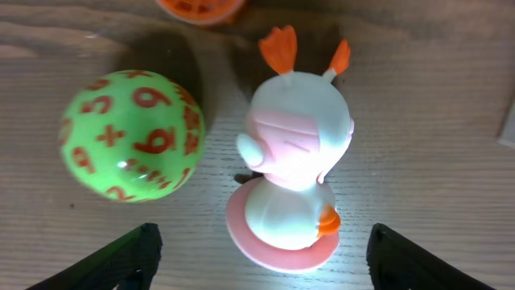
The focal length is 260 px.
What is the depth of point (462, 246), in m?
0.187
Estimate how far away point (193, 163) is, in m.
0.128
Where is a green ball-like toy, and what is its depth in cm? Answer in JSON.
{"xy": [131, 135], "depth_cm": 10.4}
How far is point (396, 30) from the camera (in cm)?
14.5
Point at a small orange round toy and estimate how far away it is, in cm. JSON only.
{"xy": [208, 14], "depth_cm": 12.5}
